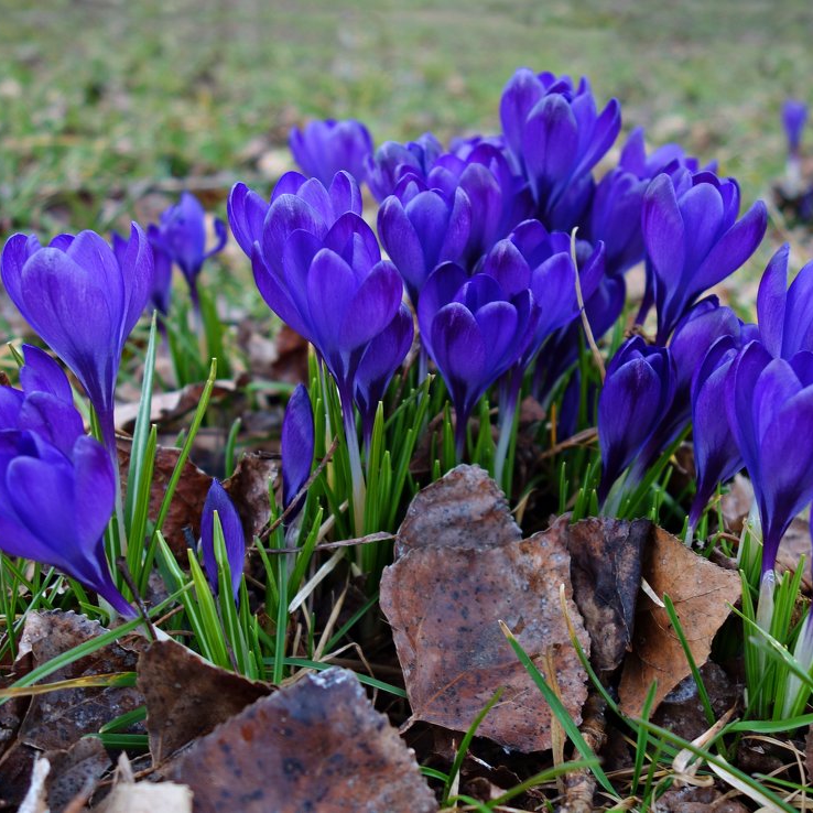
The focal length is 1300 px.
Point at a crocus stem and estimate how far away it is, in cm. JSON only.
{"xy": [355, 468], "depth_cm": 30.0}
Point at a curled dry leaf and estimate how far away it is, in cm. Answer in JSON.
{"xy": [473, 608], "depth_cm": 29.0}
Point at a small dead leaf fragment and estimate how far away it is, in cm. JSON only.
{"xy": [692, 609], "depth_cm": 28.5}
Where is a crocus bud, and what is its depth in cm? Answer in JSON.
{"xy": [228, 538], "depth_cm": 28.0}
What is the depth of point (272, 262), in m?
0.275
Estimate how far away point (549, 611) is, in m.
0.287
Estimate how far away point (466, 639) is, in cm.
28.7
